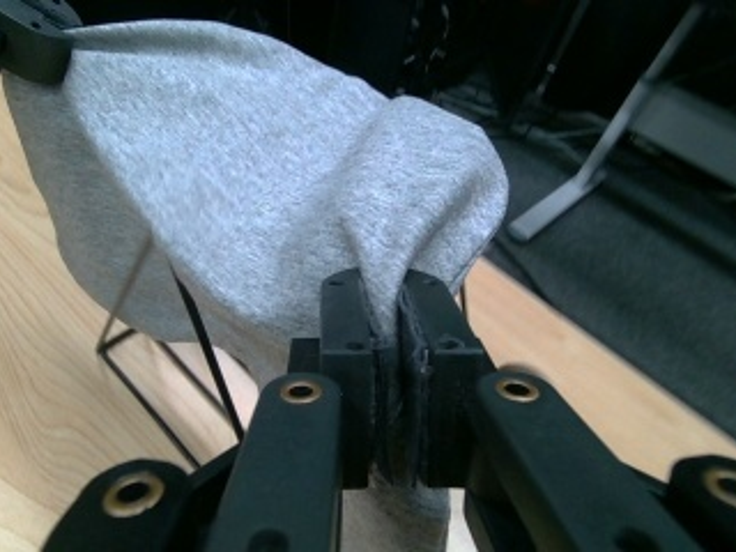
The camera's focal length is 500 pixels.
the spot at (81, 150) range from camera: 6.8 inches.
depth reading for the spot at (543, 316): 15.8 inches.
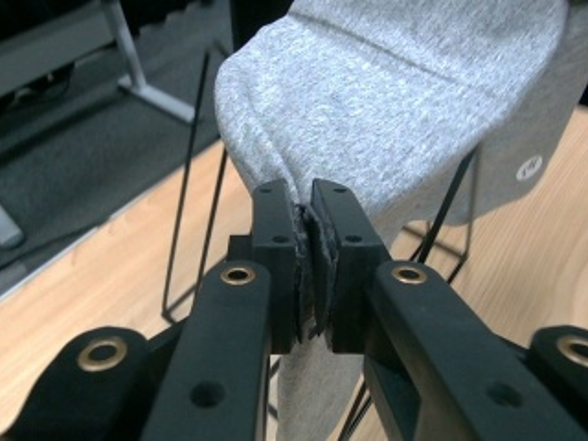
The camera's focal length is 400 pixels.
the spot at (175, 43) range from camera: 80.1 inches.
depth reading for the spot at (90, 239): 14.2 inches.
